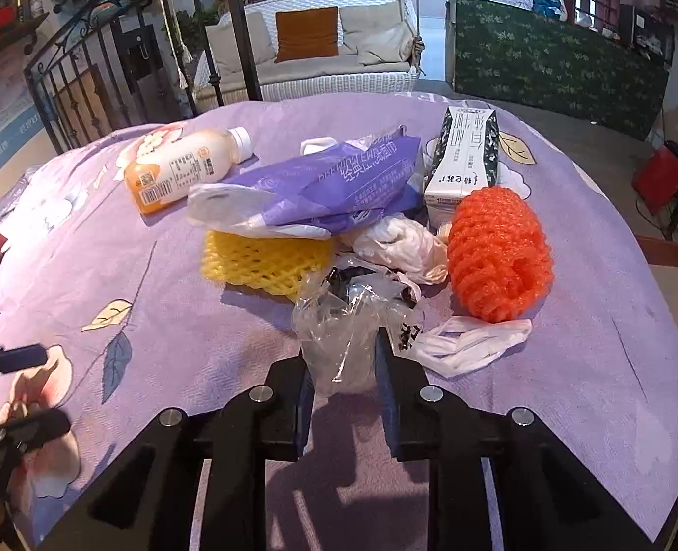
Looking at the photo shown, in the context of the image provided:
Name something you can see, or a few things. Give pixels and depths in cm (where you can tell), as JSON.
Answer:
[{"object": "orange foam fruit net", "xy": [499, 254]}, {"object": "orange-bottomed drink bottle", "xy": [184, 168], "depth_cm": 25.0}, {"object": "purple floral cloth", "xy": [592, 363], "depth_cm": 12.0}, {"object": "yellow foam fruit net", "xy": [258, 259]}, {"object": "flattened white paper strip", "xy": [469, 341], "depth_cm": 14.6}, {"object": "purple-and-white plastic bag", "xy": [327, 188], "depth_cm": 14.2}]

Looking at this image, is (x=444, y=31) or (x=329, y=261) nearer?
(x=329, y=261)

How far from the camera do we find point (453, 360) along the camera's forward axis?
0.146 m

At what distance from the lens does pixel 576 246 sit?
0.561ft

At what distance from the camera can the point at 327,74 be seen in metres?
1.085

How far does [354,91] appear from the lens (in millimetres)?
1105

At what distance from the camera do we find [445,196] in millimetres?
181

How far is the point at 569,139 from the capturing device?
1.260m

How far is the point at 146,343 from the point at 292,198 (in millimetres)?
148

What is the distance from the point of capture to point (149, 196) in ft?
0.783

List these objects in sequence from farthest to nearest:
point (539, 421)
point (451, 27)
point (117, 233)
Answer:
point (451, 27) → point (117, 233) → point (539, 421)

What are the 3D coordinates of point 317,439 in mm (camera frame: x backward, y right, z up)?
(-132, -11, -80)

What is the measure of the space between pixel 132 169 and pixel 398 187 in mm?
251

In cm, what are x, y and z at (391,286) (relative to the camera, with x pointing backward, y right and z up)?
(-14.1, 2.5, -0.5)

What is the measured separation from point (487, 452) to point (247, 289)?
176 millimetres

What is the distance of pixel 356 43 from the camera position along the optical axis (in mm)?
1231

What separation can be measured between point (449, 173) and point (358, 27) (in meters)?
1.637
